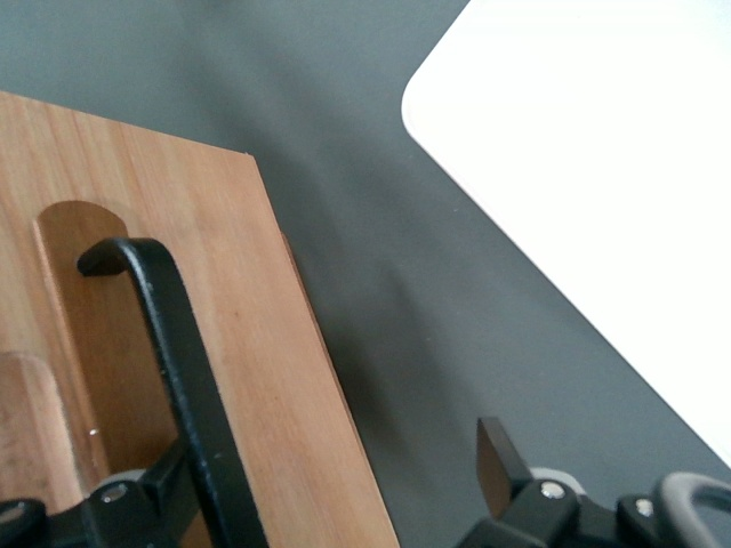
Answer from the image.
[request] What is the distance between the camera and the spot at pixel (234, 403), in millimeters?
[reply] About 193 mm.
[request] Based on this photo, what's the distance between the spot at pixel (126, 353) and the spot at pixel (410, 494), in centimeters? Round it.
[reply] About 32 cm.
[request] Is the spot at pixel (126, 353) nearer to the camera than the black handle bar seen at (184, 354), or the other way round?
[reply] The black handle bar seen at (184, 354).
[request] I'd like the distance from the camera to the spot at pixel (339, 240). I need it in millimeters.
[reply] About 418 mm.
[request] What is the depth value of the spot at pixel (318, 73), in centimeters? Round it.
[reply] About 41 cm.
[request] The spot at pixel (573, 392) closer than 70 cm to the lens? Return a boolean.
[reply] True
